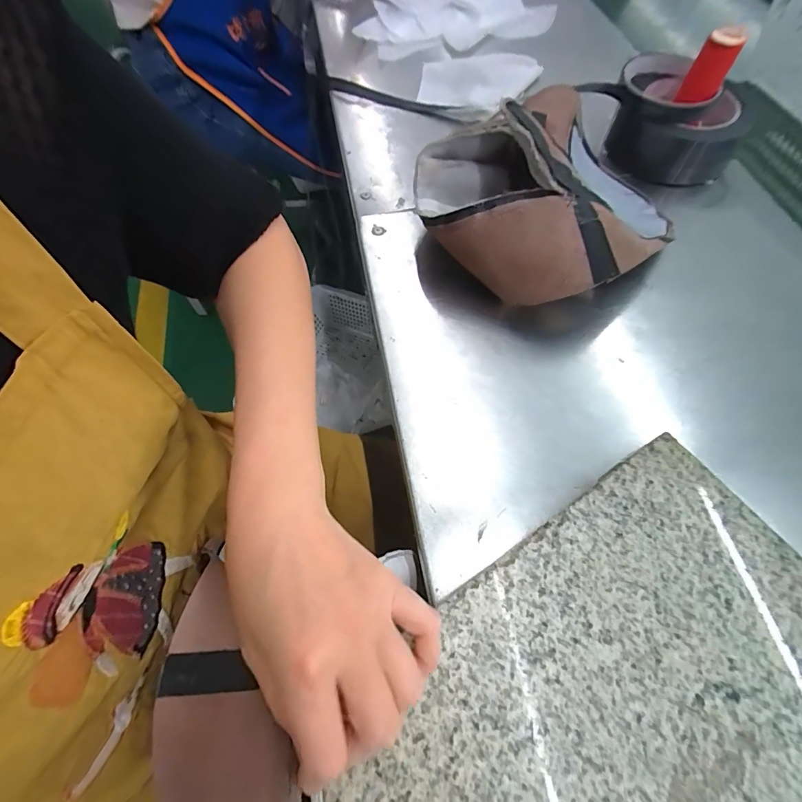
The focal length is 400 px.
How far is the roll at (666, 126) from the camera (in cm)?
41.1
